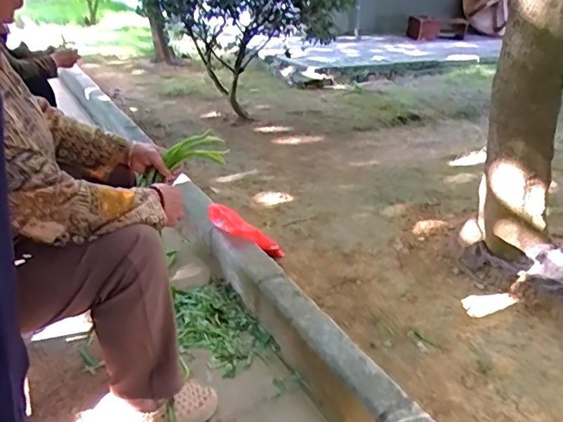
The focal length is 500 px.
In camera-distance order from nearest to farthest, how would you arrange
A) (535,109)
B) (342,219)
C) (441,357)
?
(441,357) < (535,109) < (342,219)

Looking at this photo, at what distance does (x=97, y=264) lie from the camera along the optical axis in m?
0.824

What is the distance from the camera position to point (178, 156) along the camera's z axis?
1.095 meters

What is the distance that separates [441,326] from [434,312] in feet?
0.173

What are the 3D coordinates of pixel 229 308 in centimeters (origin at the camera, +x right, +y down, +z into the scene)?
(-15.1, 28.0, 145.1)

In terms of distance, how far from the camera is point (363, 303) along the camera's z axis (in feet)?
4.598

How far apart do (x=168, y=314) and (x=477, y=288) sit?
3.120 feet

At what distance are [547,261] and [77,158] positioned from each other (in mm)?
1324

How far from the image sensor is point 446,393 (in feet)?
3.761

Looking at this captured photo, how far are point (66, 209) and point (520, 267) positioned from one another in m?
1.270

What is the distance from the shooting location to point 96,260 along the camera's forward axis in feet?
2.696

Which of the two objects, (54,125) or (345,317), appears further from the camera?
(345,317)

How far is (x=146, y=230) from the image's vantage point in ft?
2.827

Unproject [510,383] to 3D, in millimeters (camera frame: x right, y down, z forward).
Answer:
(534, 402, 1175)

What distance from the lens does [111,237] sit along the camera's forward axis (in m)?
0.832

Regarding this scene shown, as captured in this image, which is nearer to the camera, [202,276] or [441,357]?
[441,357]

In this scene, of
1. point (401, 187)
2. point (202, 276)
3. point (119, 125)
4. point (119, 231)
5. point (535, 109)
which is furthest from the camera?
point (119, 125)

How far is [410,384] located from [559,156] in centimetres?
180.0

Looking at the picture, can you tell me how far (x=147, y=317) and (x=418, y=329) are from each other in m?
0.733

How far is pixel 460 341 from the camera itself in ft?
4.175

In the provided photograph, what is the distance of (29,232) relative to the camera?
751 millimetres

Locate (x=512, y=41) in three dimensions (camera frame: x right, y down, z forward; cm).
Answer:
(60.6, -44.7, 132.4)
